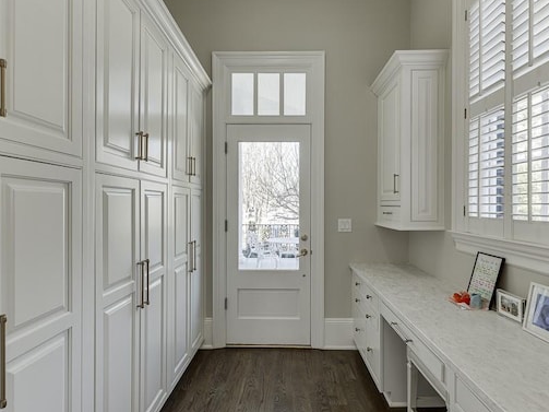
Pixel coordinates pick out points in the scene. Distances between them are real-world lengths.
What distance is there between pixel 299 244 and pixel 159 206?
1.58 m

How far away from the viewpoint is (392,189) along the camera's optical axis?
9.79 feet

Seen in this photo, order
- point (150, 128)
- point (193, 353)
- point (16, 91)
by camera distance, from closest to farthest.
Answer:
point (16, 91), point (150, 128), point (193, 353)

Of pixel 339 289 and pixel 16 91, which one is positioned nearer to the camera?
pixel 16 91

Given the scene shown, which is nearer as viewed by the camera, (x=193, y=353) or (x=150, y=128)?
(x=150, y=128)

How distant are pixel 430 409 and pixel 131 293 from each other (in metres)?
1.72

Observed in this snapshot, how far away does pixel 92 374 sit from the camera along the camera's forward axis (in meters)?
1.47

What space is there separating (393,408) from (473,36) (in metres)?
2.38

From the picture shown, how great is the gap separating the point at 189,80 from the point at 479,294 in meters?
2.51

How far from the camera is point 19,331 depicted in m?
1.07

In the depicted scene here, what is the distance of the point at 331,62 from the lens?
11.5 ft

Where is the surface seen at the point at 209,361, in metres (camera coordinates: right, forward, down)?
(-0.56, 3.20, 1.34)

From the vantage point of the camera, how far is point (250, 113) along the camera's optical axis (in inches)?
138

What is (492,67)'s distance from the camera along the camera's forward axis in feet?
6.60

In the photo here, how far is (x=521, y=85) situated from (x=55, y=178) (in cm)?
202

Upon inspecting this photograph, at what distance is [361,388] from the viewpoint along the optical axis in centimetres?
270

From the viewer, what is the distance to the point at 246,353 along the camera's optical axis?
3.35 m

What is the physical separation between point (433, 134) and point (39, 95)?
2.45m

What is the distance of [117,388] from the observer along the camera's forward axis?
1.70 m

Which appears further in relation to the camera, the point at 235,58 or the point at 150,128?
the point at 235,58

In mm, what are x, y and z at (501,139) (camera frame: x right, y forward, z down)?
(1178, 1926, -345)

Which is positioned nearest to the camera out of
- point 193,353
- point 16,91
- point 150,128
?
point 16,91

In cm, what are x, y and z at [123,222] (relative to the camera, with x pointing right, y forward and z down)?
(-71, 177, 8)
